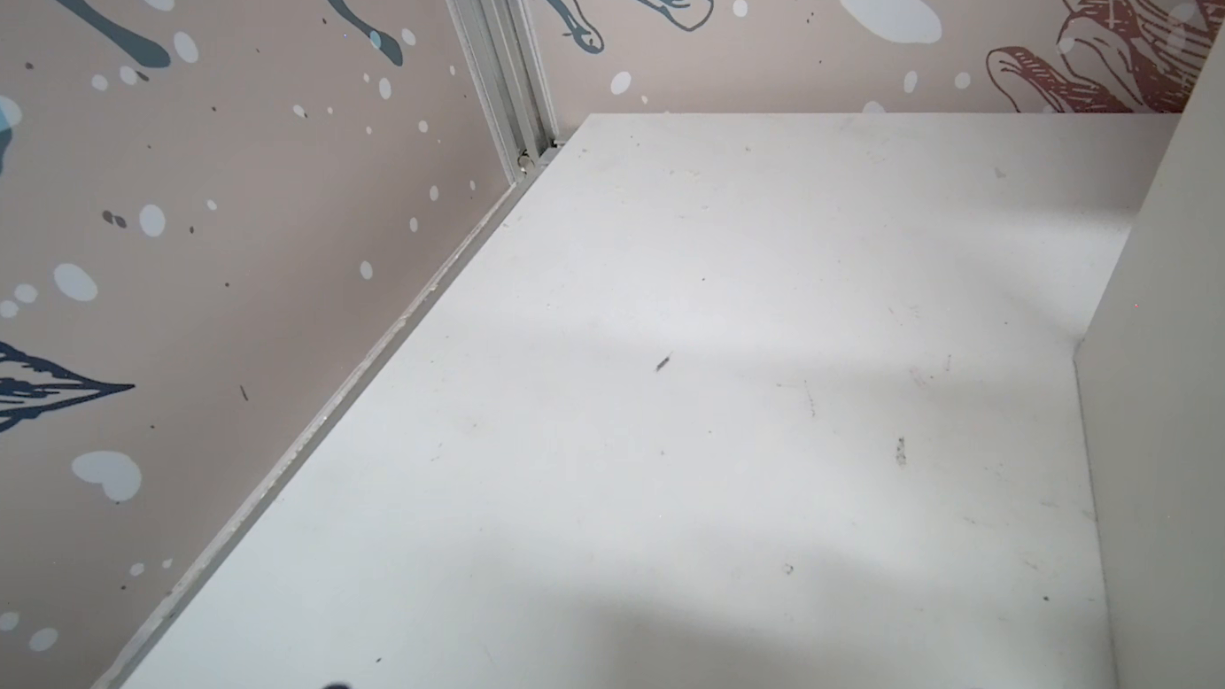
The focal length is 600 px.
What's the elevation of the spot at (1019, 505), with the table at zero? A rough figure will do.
0 millimeters.

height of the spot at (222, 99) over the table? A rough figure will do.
100 millimeters.

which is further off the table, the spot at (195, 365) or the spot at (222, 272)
The spot at (222, 272).

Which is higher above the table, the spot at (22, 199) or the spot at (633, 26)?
The spot at (22, 199).

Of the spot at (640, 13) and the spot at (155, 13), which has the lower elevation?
The spot at (640, 13).

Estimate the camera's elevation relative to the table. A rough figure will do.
182 millimeters.

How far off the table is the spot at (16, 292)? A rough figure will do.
83 millimeters.

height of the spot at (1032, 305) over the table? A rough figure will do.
0 millimeters.

